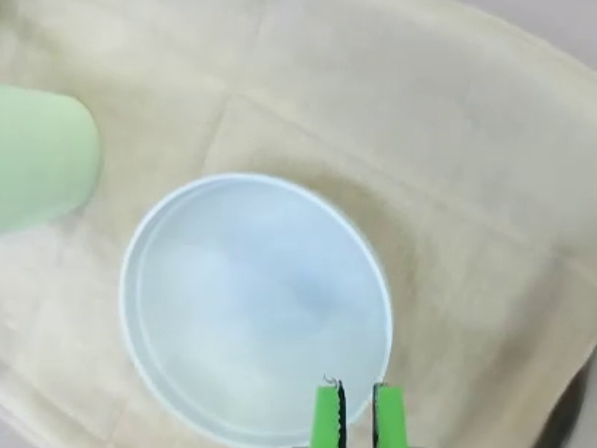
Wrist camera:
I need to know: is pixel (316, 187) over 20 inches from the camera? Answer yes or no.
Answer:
No.
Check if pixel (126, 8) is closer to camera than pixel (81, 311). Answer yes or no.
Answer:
Yes.
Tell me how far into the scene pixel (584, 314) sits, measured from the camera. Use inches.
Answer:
Looks like 7.7 inches.
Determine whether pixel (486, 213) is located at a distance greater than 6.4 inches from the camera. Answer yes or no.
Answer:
Yes.
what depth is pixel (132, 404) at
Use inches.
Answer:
I'd estimate 11.1 inches.
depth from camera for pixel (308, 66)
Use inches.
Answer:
8.8 inches, roughly.
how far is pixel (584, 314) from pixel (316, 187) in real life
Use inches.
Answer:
~5.1 inches
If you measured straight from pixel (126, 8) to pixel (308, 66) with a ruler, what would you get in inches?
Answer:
Straight line: 4.1 inches.
